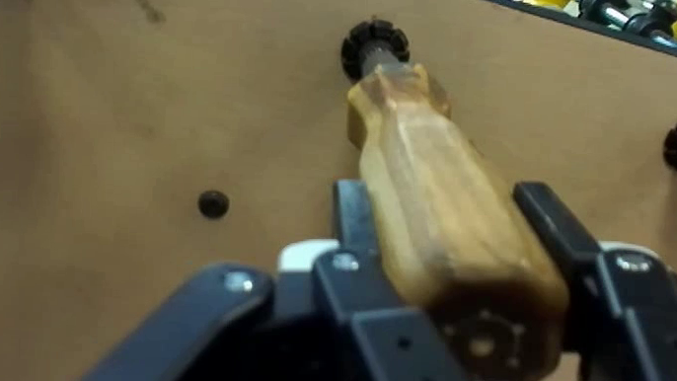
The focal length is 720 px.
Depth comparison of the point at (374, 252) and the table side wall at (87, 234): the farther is the table side wall at (87, 234).
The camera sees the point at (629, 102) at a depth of 316mm.
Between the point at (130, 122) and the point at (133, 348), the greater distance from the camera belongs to the point at (130, 122).
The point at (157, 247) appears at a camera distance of 338mm.
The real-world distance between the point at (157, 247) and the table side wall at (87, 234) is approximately 33mm.
